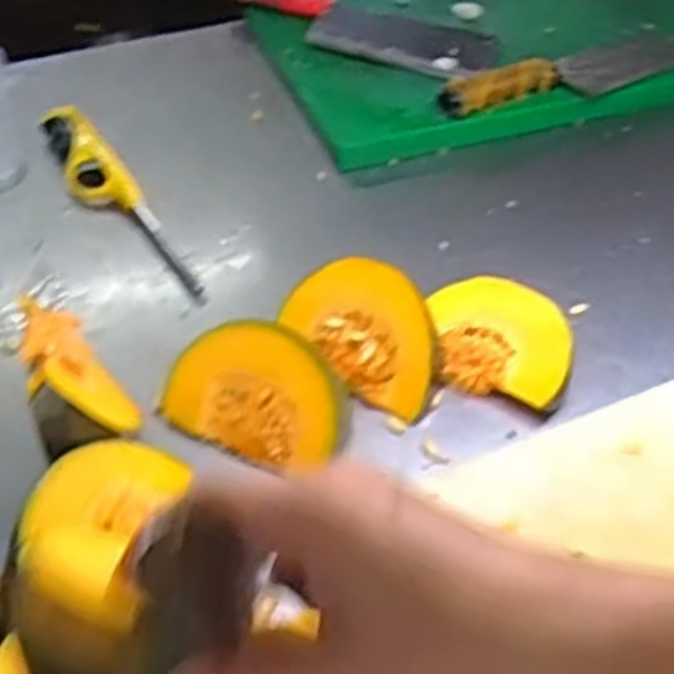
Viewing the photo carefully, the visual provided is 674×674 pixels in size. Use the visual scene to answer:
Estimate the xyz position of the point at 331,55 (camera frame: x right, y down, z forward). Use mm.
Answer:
(-5, -274, 989)

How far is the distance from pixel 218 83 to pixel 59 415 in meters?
0.54

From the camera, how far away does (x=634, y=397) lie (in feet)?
2.16

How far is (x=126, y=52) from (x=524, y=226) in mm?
513

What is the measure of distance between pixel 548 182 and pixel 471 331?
0.769 ft

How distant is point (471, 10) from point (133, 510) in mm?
707

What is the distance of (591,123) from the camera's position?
93.6 cm

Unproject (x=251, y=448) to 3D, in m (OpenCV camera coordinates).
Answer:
(-0.052, 0.067, 0.634)

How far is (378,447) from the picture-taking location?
648mm

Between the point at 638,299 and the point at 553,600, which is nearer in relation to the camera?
the point at 553,600

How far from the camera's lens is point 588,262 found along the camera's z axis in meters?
0.78

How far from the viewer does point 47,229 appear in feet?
2.74

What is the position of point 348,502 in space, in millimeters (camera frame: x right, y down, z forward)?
(4, 50, 319)

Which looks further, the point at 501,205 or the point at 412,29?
the point at 412,29

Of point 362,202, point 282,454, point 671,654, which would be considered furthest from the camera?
point 362,202

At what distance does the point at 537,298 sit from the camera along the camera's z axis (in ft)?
2.26

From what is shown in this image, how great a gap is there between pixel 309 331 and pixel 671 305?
0.889 ft

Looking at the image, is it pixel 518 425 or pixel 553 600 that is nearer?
pixel 553 600

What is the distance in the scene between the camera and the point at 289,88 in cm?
94.5

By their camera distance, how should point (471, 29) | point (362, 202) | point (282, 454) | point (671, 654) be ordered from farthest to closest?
1. point (471, 29)
2. point (362, 202)
3. point (282, 454)
4. point (671, 654)

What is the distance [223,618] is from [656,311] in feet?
1.66

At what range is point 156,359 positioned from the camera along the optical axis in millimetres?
738

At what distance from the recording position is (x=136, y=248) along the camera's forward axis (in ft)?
2.64
